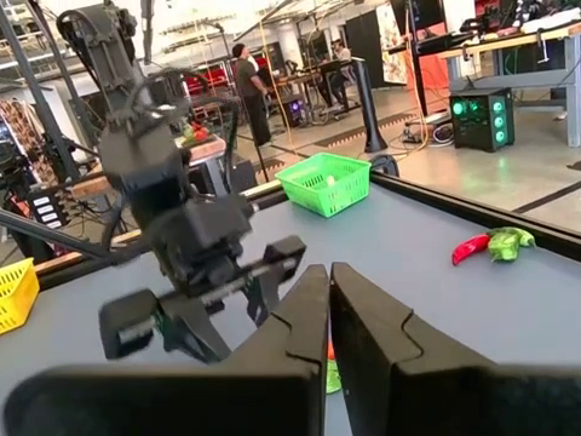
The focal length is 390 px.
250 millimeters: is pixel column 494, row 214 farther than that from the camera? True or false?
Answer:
True
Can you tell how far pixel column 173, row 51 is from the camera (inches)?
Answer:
Close to 156.8 inches.
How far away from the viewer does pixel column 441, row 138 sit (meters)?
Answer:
3.480 meters from the camera.
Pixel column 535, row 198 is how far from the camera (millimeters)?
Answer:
It's 2055 millimeters away.
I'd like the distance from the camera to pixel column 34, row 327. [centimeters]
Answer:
I'd say 60.0 centimeters.
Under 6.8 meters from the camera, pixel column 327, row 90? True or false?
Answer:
True
